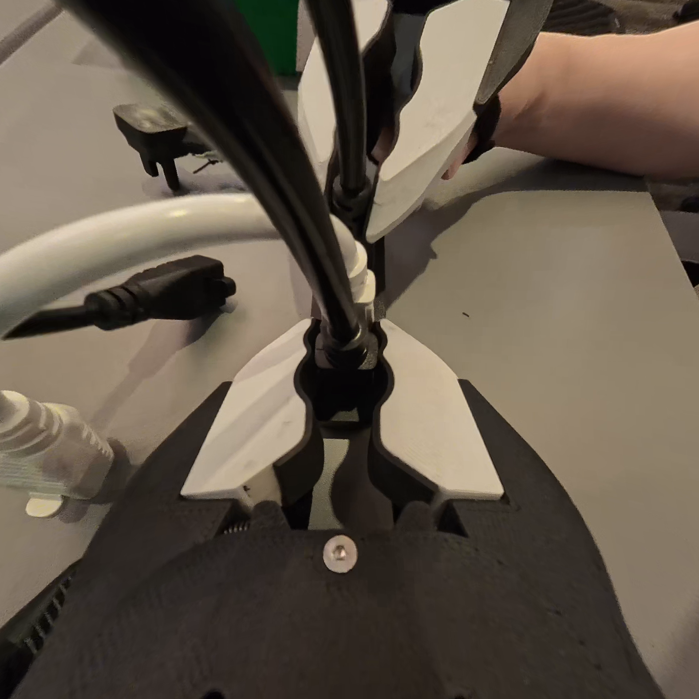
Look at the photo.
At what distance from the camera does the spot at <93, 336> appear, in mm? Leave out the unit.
167
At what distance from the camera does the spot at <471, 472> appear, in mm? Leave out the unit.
67
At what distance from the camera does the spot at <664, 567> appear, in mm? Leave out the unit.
133
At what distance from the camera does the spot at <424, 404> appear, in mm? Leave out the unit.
86
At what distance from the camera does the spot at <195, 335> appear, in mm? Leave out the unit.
170
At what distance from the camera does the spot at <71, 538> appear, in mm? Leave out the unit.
128
